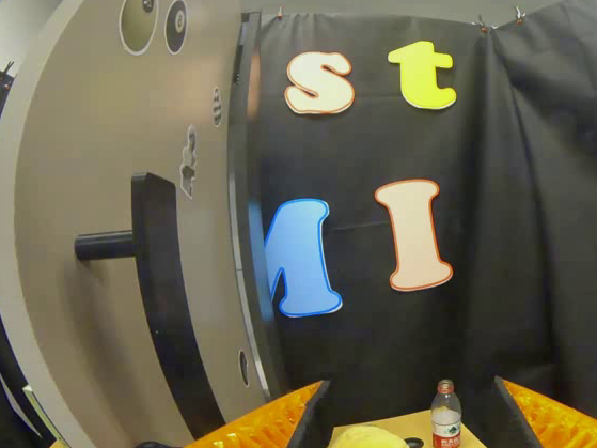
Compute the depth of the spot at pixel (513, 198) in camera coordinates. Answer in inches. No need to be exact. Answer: 29 in
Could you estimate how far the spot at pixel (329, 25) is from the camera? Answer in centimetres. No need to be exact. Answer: 89 cm
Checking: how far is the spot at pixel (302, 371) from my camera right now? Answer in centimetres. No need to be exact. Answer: 82 cm
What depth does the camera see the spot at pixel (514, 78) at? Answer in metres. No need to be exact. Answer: 0.78 m
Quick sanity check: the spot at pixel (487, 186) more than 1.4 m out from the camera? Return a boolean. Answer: False
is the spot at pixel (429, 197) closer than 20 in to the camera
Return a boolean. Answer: False
